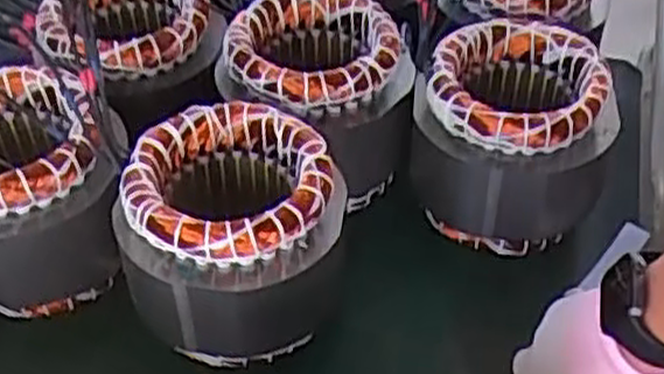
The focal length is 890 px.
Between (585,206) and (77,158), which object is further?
(585,206)

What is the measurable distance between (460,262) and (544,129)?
0.143 metres

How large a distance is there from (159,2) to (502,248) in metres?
0.344

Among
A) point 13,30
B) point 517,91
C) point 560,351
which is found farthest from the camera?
point 13,30

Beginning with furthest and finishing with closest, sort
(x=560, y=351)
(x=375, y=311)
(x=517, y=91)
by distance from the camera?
(x=517, y=91), (x=375, y=311), (x=560, y=351)

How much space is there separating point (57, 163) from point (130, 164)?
4.6cm

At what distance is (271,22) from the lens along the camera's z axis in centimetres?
70.3

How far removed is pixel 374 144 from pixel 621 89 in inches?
12.35

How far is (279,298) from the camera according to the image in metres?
0.595

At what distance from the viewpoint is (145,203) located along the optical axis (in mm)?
534

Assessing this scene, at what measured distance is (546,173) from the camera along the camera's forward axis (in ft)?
2.051

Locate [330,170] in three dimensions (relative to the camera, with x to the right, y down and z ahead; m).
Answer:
(-0.001, -0.011, 0.563)

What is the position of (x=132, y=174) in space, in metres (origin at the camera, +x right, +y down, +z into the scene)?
(-0.125, -0.008, 0.557)

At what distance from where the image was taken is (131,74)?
67.5 cm

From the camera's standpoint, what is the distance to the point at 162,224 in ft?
1.735

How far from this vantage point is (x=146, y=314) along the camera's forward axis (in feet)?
1.965

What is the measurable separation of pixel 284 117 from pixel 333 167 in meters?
0.050

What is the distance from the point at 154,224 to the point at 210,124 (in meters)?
0.100

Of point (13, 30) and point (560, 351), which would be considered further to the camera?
point (13, 30)

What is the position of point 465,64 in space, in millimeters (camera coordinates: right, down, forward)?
(100, -91, 672)

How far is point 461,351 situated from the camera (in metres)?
0.637

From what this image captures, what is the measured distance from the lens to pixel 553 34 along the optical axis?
2.212ft
